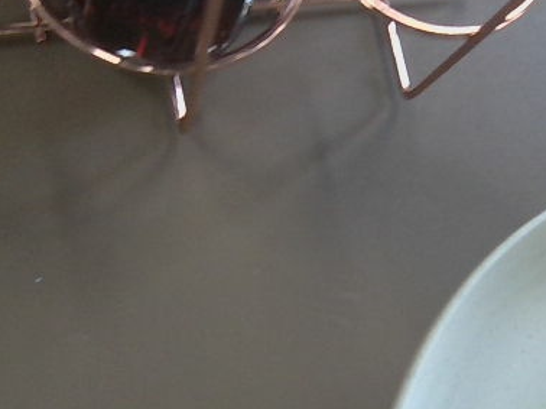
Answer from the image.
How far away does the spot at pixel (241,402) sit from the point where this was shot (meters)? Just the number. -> 0.275
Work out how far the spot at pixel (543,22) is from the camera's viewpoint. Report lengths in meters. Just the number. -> 0.349
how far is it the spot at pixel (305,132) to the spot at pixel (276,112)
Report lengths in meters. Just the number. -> 0.016
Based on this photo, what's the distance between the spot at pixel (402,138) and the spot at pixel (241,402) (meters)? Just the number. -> 0.142
